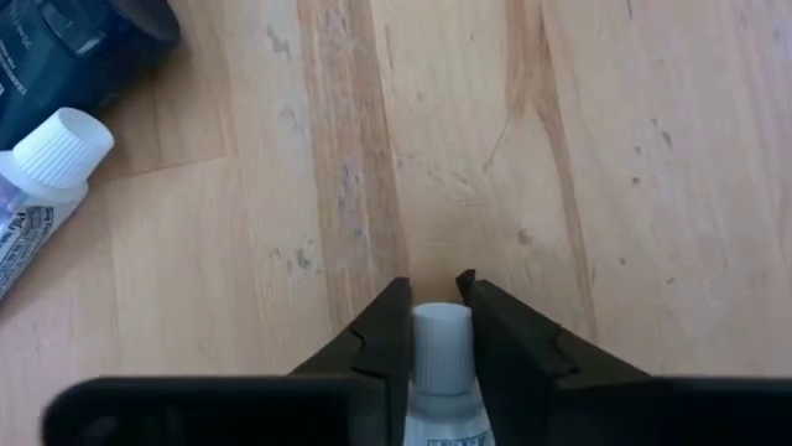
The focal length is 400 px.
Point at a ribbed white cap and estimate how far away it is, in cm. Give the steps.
Position in the image: (58, 154)
Opposite edges: (37, 180), (88, 114)
Size in the image = sqrt((88 - 37)^2 + (180 - 114)^2) = 83 px
Actual size ≈ 2.1 cm
Distance = focal length * actual size / size in the image = 400 * 2.1 / 83 = 10.1 cm
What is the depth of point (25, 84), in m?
0.101
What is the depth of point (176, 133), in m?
0.113
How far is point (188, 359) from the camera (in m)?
0.113
